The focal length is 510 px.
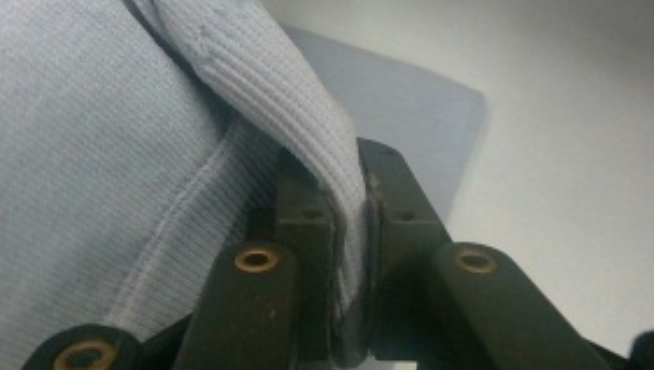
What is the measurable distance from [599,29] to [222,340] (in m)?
0.154

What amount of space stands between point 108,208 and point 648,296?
0.436ft

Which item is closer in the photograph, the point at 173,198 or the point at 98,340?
the point at 98,340

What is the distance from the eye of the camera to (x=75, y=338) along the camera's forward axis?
0.060 m

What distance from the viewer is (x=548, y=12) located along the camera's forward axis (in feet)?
0.523

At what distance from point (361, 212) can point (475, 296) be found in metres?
0.029

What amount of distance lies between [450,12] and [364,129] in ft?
0.170

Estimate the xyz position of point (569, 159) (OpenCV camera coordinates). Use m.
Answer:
(0.067, -0.007, 0.145)

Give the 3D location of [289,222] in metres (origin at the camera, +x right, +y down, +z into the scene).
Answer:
(-0.006, 0.006, 0.080)

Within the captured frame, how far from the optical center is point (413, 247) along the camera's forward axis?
0.081 metres

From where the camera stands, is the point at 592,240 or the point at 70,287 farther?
the point at 592,240

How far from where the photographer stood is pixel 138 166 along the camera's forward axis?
0.344 feet

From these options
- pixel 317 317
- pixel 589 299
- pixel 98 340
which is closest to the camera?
pixel 98 340

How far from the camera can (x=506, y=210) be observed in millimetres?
138

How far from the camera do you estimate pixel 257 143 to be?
0.113 meters

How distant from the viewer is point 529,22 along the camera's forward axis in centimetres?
15.8

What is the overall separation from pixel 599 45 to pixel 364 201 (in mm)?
110

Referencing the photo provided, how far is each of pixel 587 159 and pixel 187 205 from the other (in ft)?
0.360

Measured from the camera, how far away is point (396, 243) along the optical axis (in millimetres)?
81

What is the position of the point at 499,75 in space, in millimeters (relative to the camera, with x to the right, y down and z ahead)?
(50, -32, 151)

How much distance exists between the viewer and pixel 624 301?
134mm

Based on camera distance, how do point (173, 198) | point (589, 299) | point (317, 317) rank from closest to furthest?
1. point (317, 317)
2. point (173, 198)
3. point (589, 299)

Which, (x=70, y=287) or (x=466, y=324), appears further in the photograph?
(x=70, y=287)
